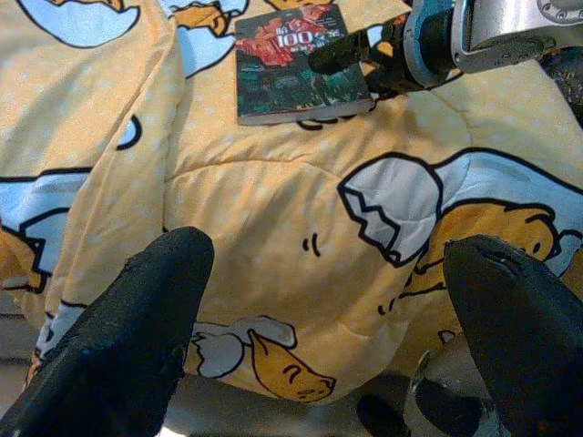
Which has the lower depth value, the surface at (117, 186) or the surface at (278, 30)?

the surface at (117, 186)

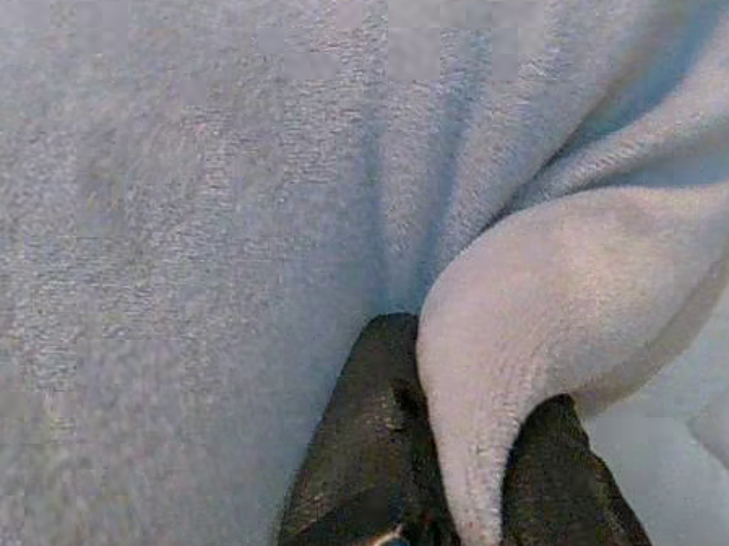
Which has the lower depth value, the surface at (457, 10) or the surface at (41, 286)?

the surface at (41, 286)

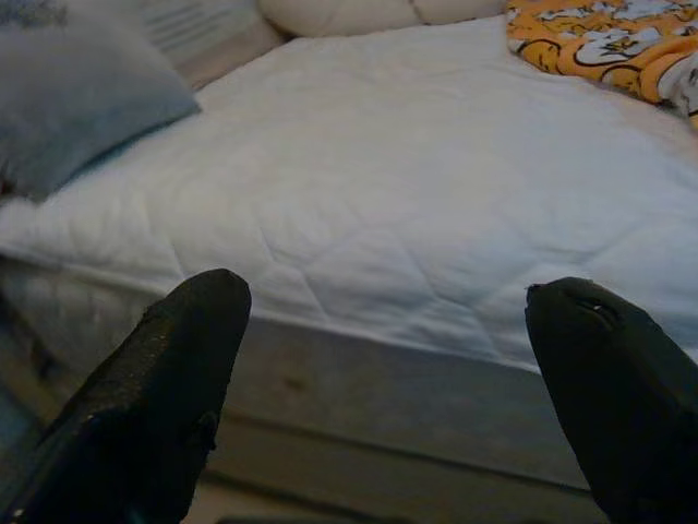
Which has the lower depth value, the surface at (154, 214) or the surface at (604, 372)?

the surface at (604, 372)

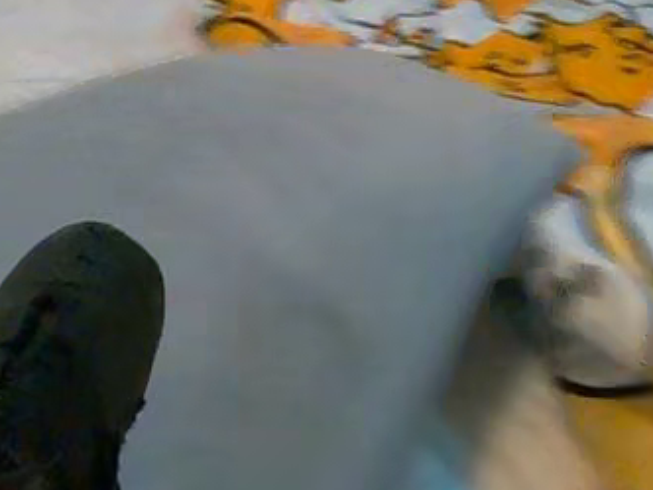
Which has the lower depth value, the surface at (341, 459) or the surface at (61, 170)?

the surface at (341, 459)

